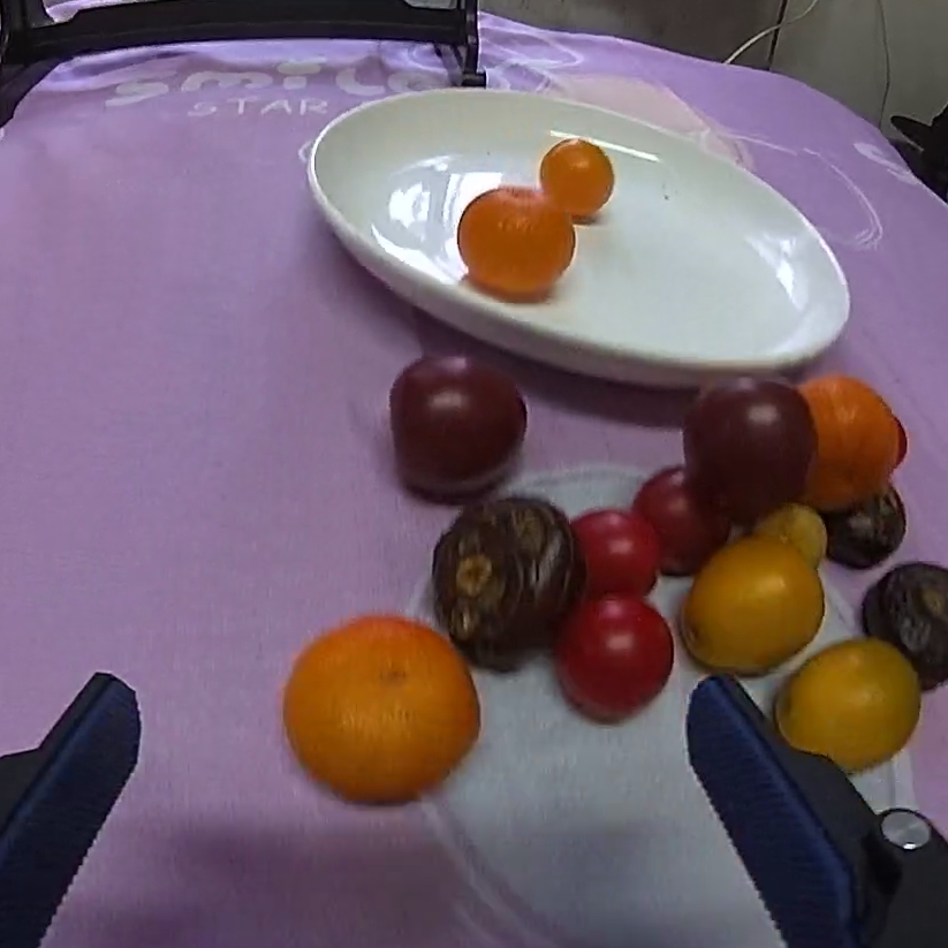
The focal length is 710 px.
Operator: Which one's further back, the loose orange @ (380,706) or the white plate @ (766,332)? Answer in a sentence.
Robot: Comparing the loose orange @ (380,706) with the white plate @ (766,332), the object at greater depth is the white plate.
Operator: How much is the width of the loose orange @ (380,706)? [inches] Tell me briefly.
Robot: For the loose orange @ (380,706), the width is 1.7 in.
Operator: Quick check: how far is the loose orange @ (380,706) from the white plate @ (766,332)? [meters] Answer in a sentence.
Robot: The vector from the loose orange @ (380,706) to the white plate @ (766,332) has a length of 0.243 m.
